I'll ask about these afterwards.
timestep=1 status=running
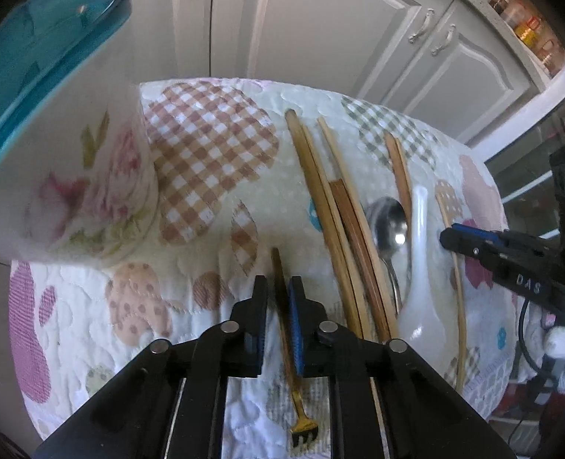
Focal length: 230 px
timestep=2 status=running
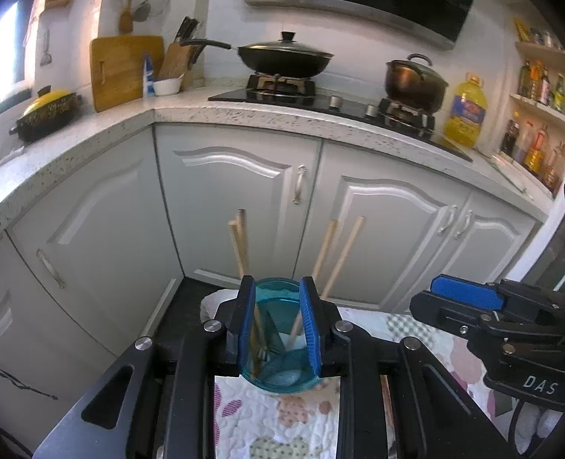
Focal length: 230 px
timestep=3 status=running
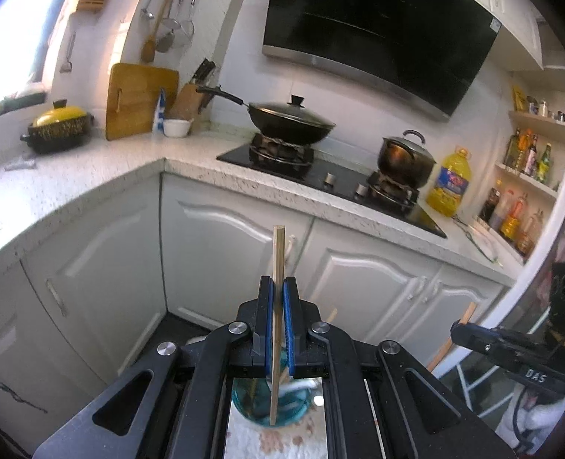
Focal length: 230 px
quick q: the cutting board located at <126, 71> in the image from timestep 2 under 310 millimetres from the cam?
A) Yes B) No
B
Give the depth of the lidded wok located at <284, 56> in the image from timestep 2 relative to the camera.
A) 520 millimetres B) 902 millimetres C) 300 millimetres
A
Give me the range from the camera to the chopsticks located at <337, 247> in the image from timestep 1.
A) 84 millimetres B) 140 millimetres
B
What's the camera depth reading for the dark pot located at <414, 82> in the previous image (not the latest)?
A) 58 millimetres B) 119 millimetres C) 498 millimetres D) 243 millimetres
C
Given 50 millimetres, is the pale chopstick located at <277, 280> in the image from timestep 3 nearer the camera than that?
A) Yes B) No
B
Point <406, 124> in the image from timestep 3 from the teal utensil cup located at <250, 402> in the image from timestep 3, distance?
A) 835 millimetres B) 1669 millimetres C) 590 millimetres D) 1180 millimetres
D
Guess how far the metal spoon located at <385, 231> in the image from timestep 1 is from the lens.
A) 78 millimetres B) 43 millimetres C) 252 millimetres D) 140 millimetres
D
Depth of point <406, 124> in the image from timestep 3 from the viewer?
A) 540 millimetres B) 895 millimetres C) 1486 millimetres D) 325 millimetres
B
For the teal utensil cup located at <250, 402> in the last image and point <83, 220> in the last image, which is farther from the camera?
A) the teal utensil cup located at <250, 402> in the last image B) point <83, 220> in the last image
B
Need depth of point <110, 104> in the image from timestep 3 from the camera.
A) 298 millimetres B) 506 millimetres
B
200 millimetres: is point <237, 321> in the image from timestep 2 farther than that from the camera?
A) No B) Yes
A
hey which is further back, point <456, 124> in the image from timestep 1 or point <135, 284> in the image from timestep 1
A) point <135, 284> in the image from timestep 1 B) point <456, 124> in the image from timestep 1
B
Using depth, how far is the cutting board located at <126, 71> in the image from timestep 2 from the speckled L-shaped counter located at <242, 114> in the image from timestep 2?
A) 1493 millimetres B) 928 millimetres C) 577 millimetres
C
